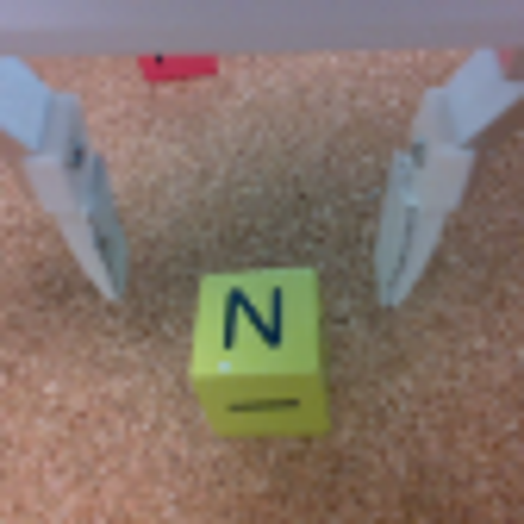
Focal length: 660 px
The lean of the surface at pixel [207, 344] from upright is 89°.
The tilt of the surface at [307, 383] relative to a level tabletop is 90°.
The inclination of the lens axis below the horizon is 48°.
